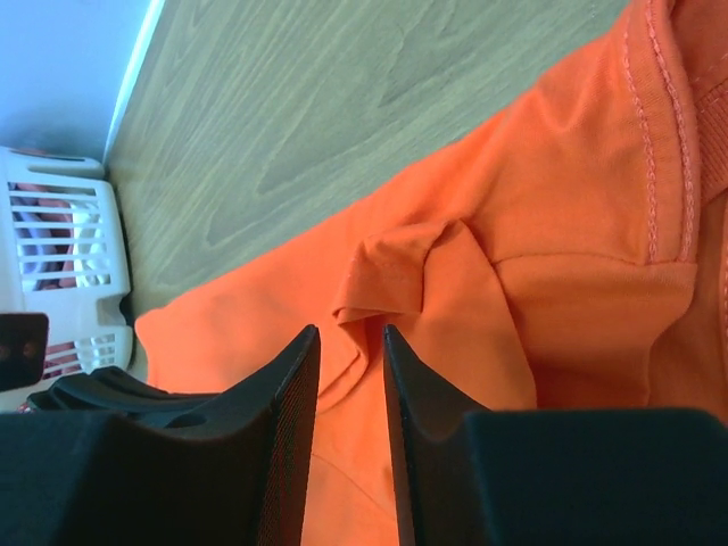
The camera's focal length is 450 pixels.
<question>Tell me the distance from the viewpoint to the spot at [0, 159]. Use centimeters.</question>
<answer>57.1 cm.</answer>
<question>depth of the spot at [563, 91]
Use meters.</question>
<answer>0.121 m.</answer>
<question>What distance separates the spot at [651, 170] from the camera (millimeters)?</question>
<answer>110 mm.</answer>
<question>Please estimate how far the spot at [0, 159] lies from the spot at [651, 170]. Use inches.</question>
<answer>28.5 in.</answer>
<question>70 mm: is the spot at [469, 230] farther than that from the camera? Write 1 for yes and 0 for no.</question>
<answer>1</answer>
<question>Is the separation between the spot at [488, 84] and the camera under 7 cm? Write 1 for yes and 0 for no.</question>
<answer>0</answer>
